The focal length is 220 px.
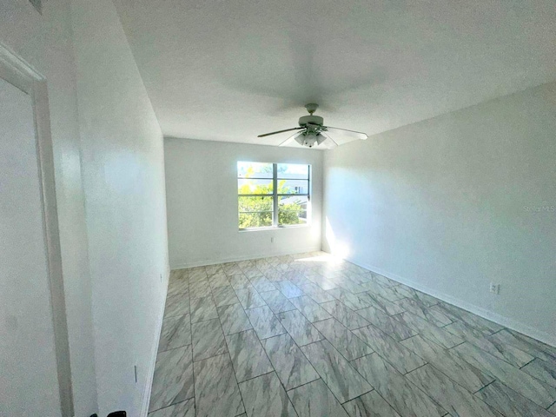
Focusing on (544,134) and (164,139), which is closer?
(544,134)

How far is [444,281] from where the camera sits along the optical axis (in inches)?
114

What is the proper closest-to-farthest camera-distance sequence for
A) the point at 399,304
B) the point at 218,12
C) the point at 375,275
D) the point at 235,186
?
1. the point at 218,12
2. the point at 399,304
3. the point at 375,275
4. the point at 235,186

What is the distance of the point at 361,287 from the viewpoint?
10.9ft

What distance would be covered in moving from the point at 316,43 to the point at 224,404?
8.34 feet

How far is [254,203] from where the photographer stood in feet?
15.5

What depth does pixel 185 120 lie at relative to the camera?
2963mm

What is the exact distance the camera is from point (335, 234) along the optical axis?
15.8ft

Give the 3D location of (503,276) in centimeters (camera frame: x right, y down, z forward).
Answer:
(244, 74, 238)

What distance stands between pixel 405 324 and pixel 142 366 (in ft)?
8.14

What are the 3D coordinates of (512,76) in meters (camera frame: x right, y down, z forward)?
(2.03, -1.15, 1.90)

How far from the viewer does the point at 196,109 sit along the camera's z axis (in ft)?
8.53

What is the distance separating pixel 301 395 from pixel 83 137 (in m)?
1.97

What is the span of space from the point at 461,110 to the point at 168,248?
15.9ft

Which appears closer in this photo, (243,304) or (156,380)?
(156,380)

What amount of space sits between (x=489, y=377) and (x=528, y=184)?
6.00ft

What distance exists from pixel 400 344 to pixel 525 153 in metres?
2.26

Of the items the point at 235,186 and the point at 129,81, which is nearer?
the point at 129,81

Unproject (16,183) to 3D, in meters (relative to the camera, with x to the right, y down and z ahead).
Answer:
(-0.41, -0.04, 0.35)

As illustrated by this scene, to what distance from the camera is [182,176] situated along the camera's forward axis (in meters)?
4.06

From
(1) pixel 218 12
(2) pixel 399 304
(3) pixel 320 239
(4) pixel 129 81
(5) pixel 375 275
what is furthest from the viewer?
(3) pixel 320 239

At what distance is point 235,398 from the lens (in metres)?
1.56

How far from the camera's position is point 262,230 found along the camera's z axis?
4734mm
